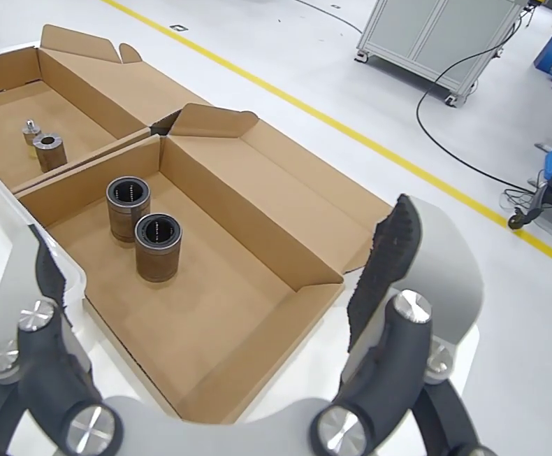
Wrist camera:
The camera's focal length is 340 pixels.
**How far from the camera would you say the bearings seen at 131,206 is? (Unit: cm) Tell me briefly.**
The range from the camera to the bearings seen at 131,206 is 37.2 cm.

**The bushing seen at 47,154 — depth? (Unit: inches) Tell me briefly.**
From the lens, the bushing seen at 47,154 is about 16.5 in away.

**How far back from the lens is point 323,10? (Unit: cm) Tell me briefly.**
The estimated depth of point 323,10 from the camera is 393.0 cm.

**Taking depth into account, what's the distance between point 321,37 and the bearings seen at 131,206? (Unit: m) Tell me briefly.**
The straight-line distance between point 321,37 and the bearings seen at 131,206 is 3.389 m.

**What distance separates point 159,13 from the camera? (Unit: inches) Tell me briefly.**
From where the picture was taken, point 159,13 is about 99.3 in away.

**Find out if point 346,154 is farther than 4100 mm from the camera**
No

